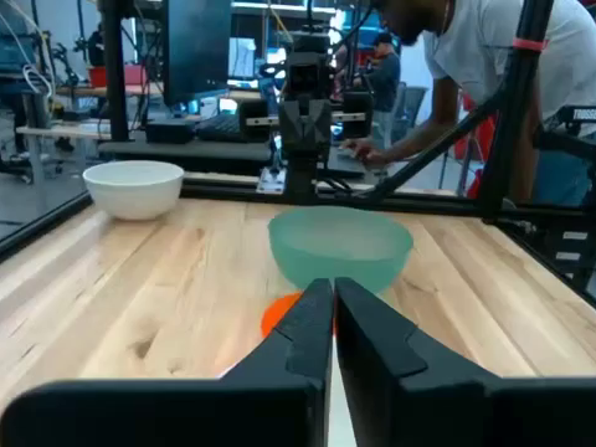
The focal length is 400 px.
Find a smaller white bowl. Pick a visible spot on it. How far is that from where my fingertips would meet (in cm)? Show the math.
Where the fingertips would meet: pixel (335, 297), depth ~ 11.0 cm
Smaller white bowl: pixel (133, 186), depth ~ 58.0 cm
Forward = object depth - fingertip depth = 58.0 - 11.0 = 47.0 cm
Right of the fingertips ~ -24.8 cm
Down from the fingertips ~ -7.8 cm
Straight-line distance = sqrt(forward**2 + right**2 + down**2) = sqrt(47.0**2 + (-24.8)**2 + (-7.8)**2) = 53.7 cm
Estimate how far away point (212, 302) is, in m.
0.442
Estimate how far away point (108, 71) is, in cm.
107.9
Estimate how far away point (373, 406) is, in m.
0.071
